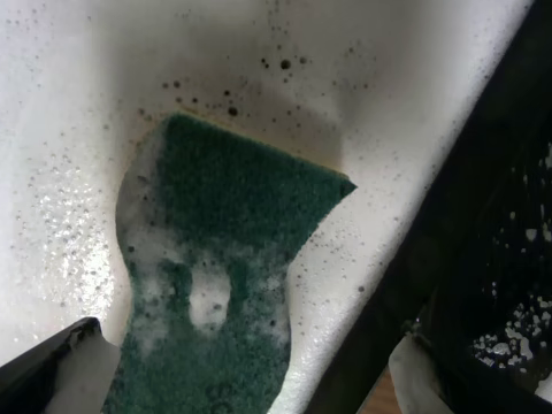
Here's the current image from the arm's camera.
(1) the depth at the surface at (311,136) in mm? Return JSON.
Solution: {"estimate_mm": 145}
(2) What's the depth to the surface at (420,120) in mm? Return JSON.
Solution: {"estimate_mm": 151}
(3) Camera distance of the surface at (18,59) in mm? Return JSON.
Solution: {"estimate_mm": 120}
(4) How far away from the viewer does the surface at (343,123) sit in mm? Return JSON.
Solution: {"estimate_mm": 145}
